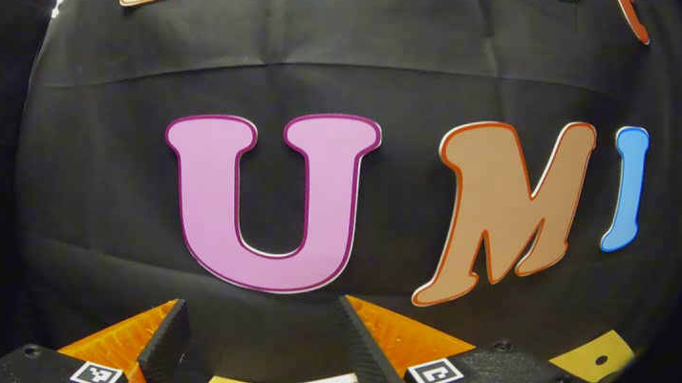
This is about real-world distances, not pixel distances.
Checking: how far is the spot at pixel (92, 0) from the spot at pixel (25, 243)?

64.0 cm

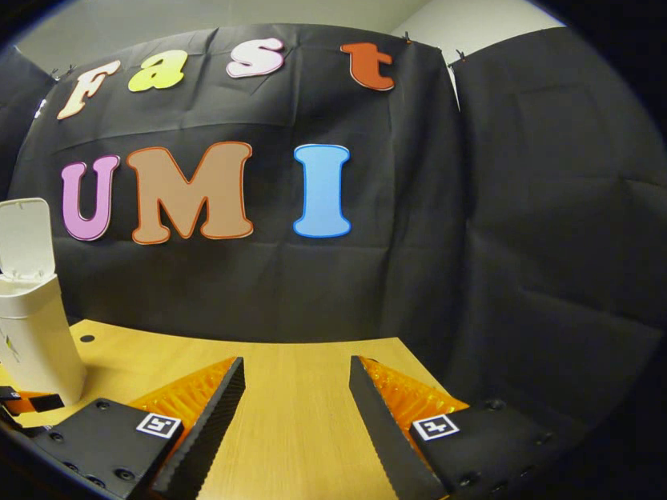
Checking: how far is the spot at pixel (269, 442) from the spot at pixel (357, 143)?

80.8 cm

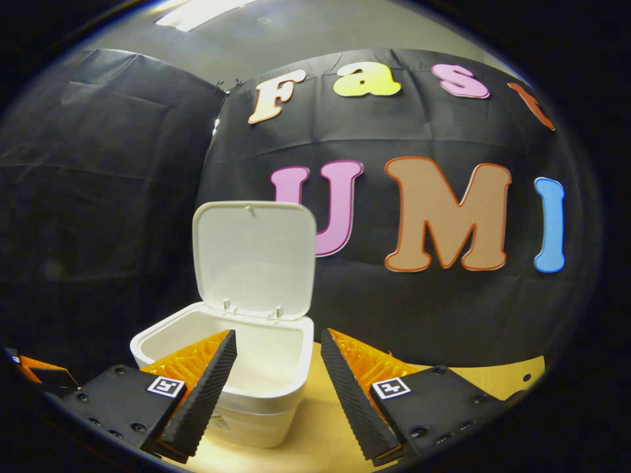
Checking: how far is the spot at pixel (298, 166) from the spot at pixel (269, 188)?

12.5 cm

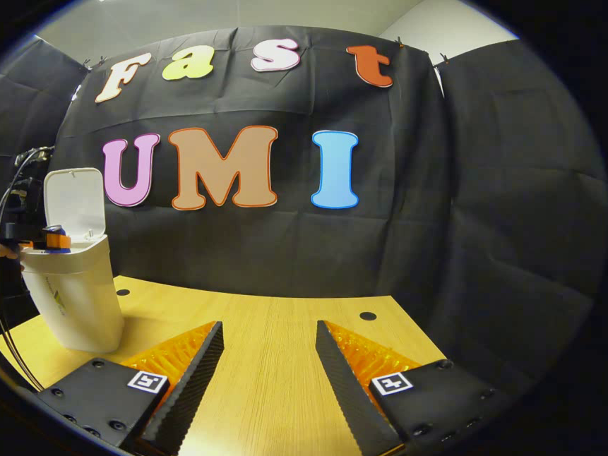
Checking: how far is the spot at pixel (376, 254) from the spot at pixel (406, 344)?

36.5 cm

